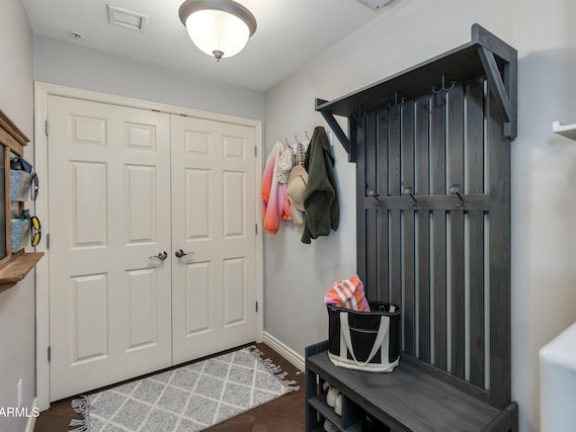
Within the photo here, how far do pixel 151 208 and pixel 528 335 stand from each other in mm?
2369

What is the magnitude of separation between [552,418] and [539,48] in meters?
1.25

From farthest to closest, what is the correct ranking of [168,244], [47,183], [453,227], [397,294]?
[168,244], [47,183], [397,294], [453,227]

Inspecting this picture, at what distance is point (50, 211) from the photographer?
6.68 feet

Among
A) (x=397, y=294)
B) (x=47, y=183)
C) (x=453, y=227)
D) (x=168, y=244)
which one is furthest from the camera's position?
(x=168, y=244)

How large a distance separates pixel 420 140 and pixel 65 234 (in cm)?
228

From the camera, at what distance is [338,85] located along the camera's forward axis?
205 cm

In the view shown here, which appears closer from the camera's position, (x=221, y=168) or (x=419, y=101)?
(x=419, y=101)

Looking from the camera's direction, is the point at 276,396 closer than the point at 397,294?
No

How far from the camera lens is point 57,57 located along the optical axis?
205 cm

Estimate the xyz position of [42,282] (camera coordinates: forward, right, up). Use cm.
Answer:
(202, -159, -43)

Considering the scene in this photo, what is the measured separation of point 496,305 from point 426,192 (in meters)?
0.56

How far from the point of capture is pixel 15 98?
5.12ft

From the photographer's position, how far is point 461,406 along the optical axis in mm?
1232

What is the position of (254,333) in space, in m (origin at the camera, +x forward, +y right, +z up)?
(2.91, -0.31, -1.10)

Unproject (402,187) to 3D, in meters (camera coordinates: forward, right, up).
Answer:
(1.60, 0.59, 0.15)

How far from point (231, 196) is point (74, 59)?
144 cm

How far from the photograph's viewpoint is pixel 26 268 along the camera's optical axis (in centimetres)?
123

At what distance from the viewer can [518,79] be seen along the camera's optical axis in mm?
1190

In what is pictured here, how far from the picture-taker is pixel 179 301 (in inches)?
99.4

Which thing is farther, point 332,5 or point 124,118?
point 124,118

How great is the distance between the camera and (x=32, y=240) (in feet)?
5.38

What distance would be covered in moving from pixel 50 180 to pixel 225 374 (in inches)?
71.9
